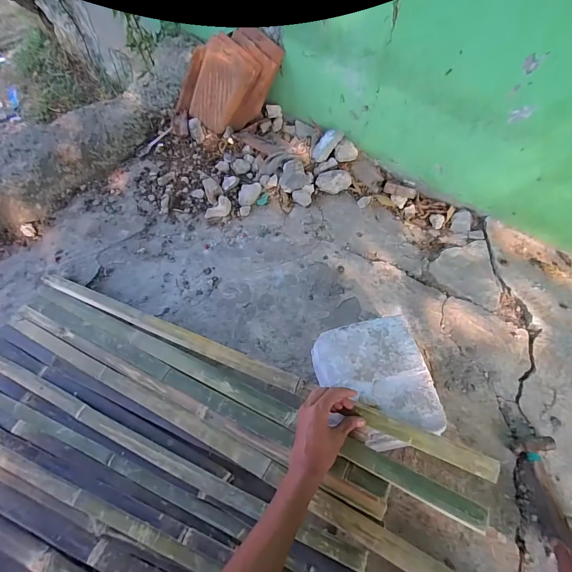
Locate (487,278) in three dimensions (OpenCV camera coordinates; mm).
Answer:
(498, -19, 850)

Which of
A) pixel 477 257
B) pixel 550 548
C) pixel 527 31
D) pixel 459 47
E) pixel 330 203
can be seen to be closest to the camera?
pixel 550 548

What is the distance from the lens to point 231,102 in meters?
1.12

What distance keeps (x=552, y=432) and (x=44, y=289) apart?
1.16 m

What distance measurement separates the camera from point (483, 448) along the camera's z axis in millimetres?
644

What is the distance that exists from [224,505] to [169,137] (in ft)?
3.69

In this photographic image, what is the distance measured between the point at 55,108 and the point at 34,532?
237.0 centimetres

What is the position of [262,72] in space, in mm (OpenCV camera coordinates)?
(-76, -680, 1095)

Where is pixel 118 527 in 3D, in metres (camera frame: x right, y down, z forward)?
(-0.271, 0.390, 0.555)

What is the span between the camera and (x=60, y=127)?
44.62 inches

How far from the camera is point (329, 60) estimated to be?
98.5cm

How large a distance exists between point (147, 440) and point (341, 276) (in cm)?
56.1

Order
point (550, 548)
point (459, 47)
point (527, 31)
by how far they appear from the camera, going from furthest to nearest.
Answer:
point (459, 47)
point (527, 31)
point (550, 548)

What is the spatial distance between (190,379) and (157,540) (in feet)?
0.83

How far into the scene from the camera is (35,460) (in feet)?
2.02

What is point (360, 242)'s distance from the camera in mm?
951

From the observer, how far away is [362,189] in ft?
3.47

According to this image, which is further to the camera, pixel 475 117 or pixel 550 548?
pixel 475 117

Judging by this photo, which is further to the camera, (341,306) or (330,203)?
(330,203)

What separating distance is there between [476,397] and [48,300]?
3.234ft

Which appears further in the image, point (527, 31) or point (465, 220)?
point (465, 220)

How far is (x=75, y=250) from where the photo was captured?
0.96m

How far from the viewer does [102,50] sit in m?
2.01
